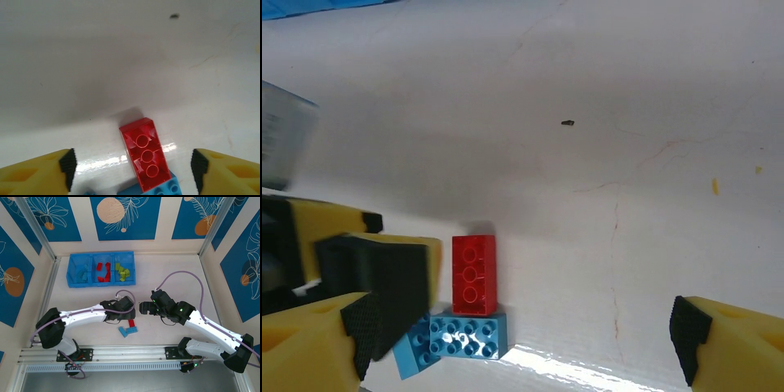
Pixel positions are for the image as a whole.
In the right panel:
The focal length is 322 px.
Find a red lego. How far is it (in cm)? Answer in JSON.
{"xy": [474, 275], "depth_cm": 26.2}
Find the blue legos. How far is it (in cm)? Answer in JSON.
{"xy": [466, 336], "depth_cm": 25.8}
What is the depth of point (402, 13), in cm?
35.8
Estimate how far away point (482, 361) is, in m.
0.27
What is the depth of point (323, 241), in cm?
14.1
